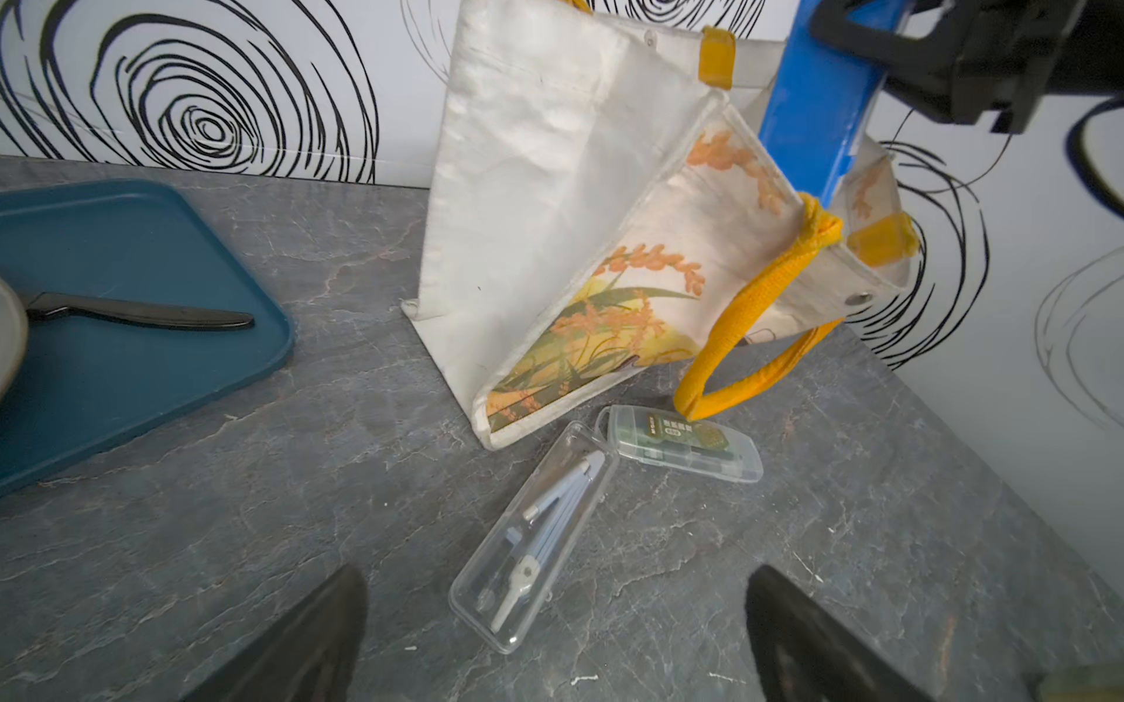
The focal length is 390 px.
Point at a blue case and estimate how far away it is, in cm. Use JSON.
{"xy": [829, 83], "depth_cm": 21.1}
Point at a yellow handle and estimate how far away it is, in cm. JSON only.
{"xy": [821, 232], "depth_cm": 17.7}
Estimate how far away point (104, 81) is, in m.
0.332
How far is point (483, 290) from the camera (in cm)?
29.9
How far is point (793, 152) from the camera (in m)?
0.228
